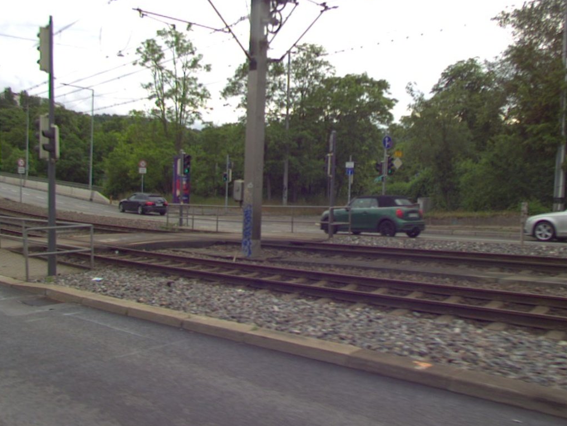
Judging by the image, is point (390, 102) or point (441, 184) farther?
point (390, 102)

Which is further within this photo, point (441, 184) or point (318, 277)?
point (441, 184)

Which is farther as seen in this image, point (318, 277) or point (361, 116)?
point (361, 116)

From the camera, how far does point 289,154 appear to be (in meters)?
49.1

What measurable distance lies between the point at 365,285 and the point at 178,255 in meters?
7.25

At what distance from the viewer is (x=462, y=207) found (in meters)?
26.9

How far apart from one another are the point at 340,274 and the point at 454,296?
3029 millimetres

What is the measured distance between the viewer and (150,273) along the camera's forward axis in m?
11.8

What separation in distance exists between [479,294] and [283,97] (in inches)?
1686

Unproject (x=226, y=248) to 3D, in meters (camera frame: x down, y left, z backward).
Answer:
(0.99, 1.65, -16.23)

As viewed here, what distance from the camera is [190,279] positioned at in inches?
424

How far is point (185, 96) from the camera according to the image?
48.8 meters

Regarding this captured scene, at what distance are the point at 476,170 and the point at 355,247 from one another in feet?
65.0

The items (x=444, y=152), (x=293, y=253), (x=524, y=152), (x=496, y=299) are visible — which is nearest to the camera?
(x=496, y=299)

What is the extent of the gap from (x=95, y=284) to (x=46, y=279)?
1867 mm

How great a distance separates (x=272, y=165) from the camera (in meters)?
45.7

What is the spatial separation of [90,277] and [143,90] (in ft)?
134

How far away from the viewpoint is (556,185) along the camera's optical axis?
22.9 metres

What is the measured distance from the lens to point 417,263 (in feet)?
38.4

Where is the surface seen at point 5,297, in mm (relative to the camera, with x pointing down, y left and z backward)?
(1448, 4907, -10005)

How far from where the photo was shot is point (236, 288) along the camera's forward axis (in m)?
9.77

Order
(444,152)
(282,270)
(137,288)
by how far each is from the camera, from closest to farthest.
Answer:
1. (137,288)
2. (282,270)
3. (444,152)

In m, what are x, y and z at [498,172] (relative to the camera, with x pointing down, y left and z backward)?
(-1.78, -9.71, -24.87)
